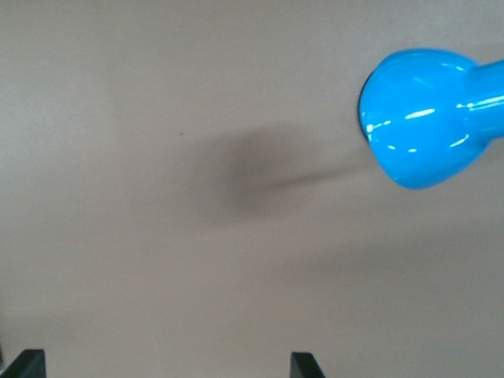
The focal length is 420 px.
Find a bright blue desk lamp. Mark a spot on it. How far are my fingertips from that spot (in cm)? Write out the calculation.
Where the fingertips would meet: pixel (171, 361), depth ≈ 16.4 cm
Bright blue desk lamp: pixel (435, 107), depth ≈ 31.6 cm
Ahead = object depth − fingertip depth = 31.6 − 16.4 = 15.2 cm
Right of the fingertips ≈ 19.1 cm
Down from the fingertips ≈ -13.7 cm
Straight-line distance = √(ahead² + right² + down²) = √(15.2² + 19.1² + (-13.7)²) = 28.0 cm
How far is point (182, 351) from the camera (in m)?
0.62
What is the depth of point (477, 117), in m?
0.30
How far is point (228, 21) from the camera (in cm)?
54.3
